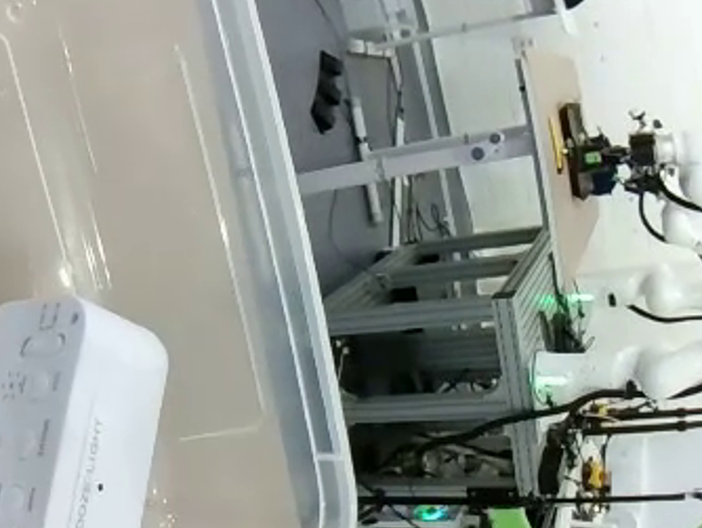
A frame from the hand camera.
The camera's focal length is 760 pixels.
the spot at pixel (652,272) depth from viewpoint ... 2.69m.
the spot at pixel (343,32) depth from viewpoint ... 3.09m.
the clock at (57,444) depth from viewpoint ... 0.23m.
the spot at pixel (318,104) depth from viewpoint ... 2.75m.
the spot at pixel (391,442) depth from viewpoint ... 2.36m.
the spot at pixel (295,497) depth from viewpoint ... 0.35m.
